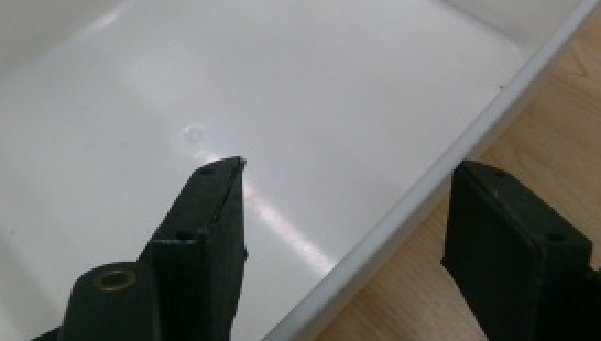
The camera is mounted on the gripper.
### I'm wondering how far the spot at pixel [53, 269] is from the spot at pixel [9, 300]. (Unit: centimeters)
1.7

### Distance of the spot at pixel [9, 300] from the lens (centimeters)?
16.4

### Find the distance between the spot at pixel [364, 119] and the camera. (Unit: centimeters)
19.1

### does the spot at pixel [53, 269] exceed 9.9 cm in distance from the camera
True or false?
True

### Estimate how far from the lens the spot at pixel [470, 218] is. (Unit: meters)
0.087

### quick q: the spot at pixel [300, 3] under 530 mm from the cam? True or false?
True

